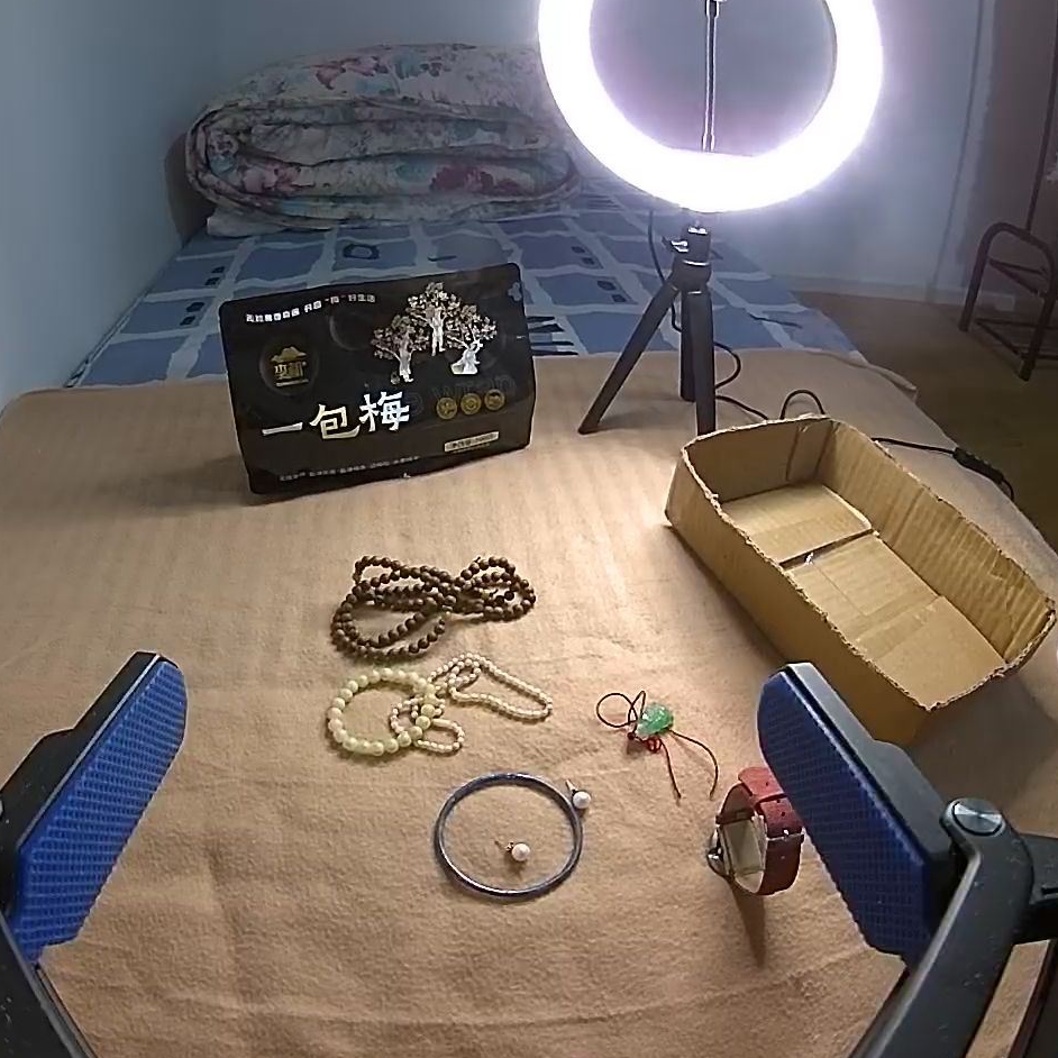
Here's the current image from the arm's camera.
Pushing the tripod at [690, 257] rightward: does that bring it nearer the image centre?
no
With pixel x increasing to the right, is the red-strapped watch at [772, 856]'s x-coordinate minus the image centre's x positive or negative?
positive
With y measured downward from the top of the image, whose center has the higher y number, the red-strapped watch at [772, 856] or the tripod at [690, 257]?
the red-strapped watch
